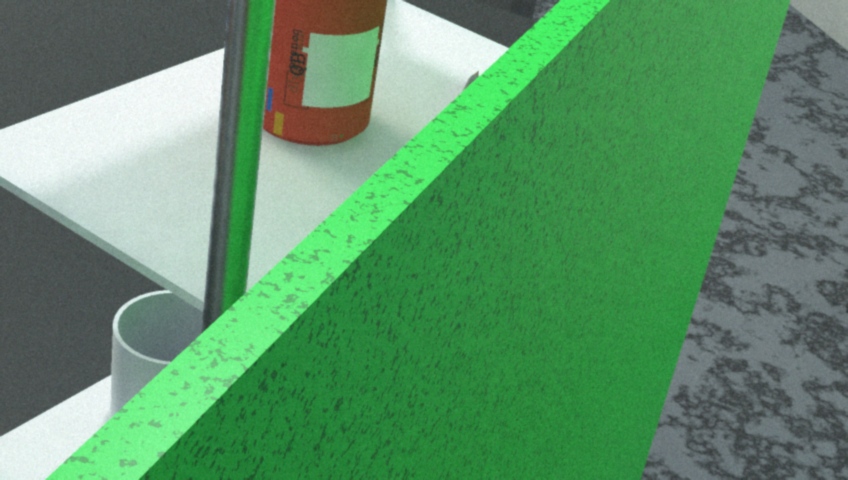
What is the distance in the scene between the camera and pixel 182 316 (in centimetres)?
100.8

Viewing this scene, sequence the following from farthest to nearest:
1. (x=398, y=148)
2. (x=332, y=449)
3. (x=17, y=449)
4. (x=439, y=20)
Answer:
(x=439, y=20) > (x=17, y=449) > (x=398, y=148) > (x=332, y=449)

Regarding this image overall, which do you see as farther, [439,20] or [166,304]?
[439,20]

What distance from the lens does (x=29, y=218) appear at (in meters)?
1.20

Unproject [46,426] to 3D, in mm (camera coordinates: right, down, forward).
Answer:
(-264, 130, 975)

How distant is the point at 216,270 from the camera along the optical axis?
68.8cm

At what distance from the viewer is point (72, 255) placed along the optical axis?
1.16 metres

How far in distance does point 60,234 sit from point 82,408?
9.28 inches

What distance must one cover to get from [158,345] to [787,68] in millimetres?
3215

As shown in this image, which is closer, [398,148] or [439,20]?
[398,148]

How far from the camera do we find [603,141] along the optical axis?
0.82 meters

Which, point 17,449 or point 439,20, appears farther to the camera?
point 439,20

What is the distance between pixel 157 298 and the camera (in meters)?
0.99

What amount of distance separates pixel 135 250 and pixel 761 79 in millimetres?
1028

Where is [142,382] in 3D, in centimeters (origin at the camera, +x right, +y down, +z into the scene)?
(-19.0, 9.6, 94.0)

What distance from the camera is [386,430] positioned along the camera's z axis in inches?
23.22

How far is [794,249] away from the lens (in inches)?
121.80

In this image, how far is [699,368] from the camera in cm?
266.1

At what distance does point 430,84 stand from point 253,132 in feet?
1.11

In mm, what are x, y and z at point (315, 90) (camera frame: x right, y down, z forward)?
(-66, -91, 847)

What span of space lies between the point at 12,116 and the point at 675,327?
80.6 centimetres

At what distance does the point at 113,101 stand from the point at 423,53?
0.24 meters

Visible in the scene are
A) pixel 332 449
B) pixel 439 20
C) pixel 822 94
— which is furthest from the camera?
pixel 822 94
